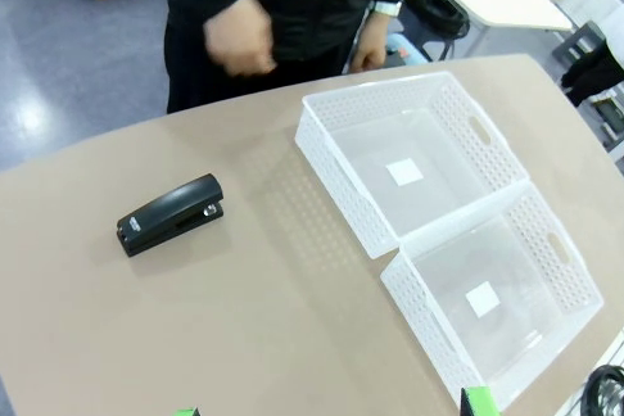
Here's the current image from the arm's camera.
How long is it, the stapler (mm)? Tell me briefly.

Tip to tip, the stapler measures about 117mm.

